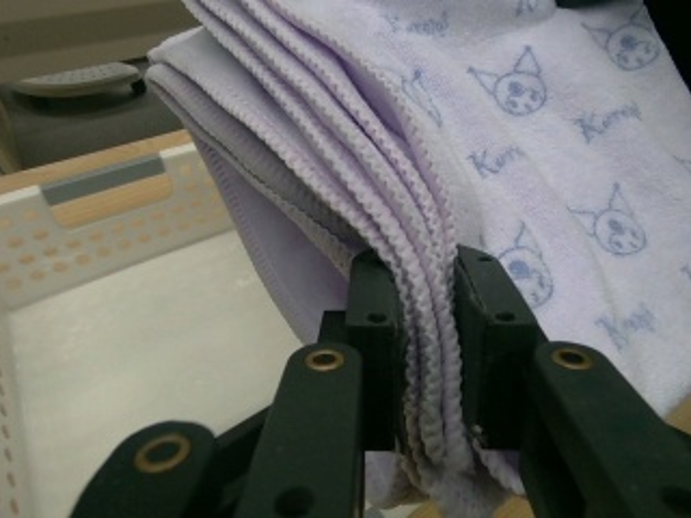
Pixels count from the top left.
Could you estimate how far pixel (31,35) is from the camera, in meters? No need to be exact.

Its depth is about 1.19 m.

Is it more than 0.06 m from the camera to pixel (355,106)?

yes

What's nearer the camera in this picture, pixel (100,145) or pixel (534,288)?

Pixel (534,288), by the look of it.

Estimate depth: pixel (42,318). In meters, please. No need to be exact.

It's roughly 0.35 m from the lens.

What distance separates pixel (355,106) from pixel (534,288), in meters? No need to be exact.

Best guess: 0.07 m.

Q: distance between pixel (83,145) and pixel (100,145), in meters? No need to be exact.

My estimate is 0.05 m.

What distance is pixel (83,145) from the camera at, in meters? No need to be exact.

The camera is 1.56 m from pixel (83,145).

